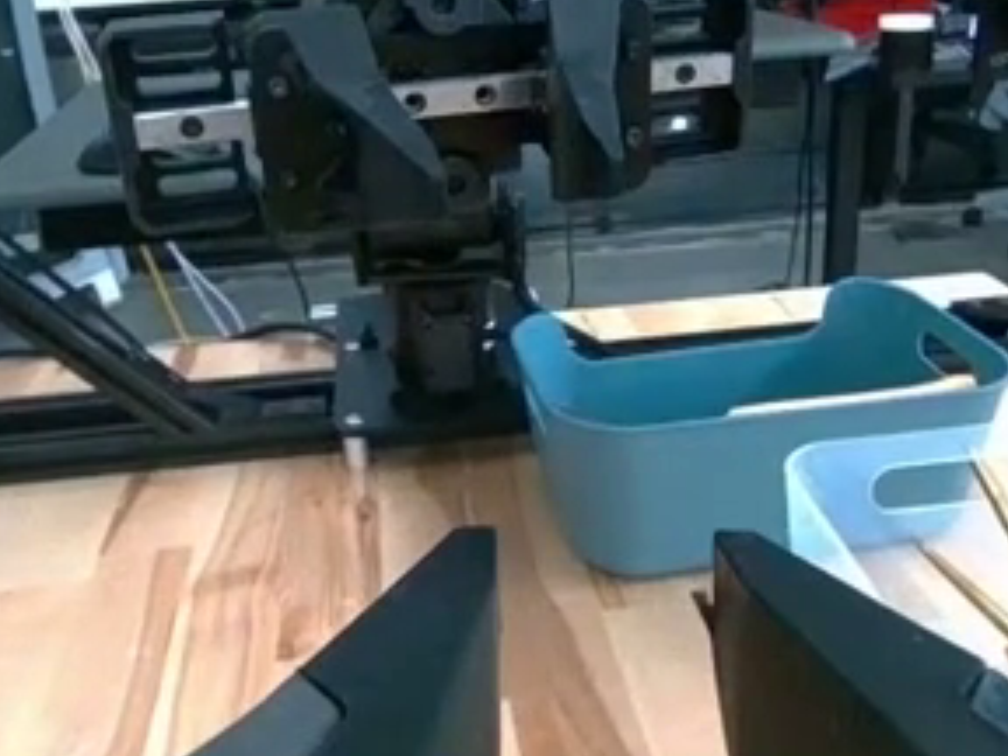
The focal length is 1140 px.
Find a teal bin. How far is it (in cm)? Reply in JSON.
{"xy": [666, 467], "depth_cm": 45.9}
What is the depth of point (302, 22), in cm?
28.9
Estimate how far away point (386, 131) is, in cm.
26.4
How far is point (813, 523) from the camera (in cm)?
38.9
